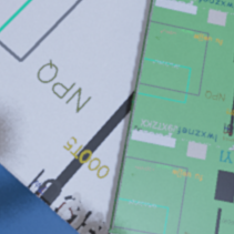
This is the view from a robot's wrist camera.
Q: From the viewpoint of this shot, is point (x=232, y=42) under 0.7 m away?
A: yes
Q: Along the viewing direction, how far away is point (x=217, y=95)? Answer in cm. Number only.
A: 36.3
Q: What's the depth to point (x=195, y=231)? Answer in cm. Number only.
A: 34.5
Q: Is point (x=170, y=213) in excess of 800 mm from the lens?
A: no
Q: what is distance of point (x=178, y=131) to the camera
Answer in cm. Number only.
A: 35.6
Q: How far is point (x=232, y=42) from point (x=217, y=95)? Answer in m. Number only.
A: 0.039
